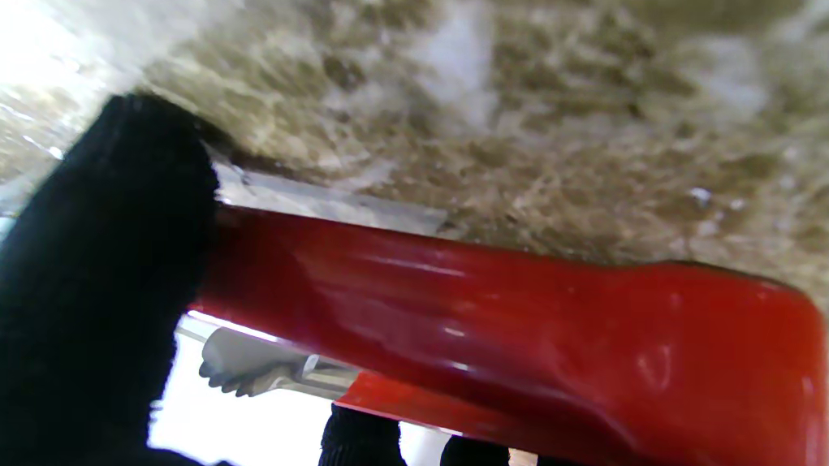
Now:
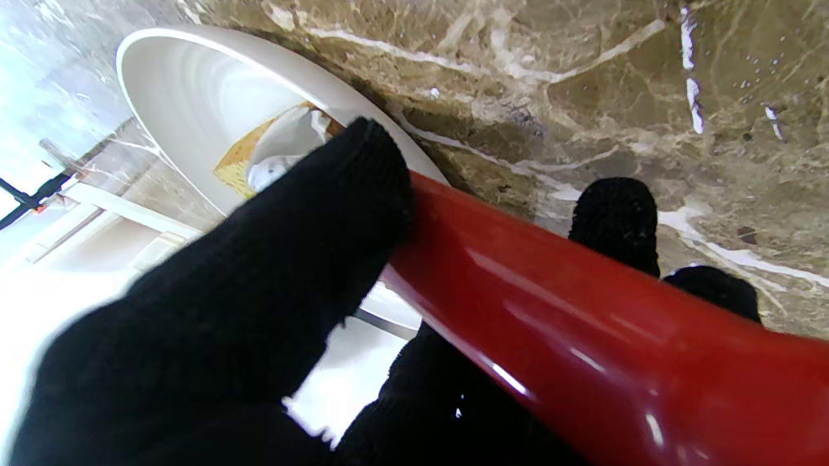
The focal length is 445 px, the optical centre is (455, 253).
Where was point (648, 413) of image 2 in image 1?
moved
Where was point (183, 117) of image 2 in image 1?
out of view
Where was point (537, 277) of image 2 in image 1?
moved
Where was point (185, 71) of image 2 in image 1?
out of view
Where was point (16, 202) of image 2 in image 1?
out of view
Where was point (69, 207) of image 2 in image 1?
out of view
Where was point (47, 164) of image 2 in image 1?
out of view
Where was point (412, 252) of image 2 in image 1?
on the gripper
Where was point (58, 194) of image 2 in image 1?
out of view
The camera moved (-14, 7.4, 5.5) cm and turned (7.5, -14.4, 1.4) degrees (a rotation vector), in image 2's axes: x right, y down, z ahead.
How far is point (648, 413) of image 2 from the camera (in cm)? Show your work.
Match in image 1: it moved, so can't triangulate
Estimated depth ≈ 6.9 cm
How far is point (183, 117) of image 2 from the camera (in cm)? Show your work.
Match in image 1: out of view, so can't triangulate
Estimated depth ≈ 27.5 cm
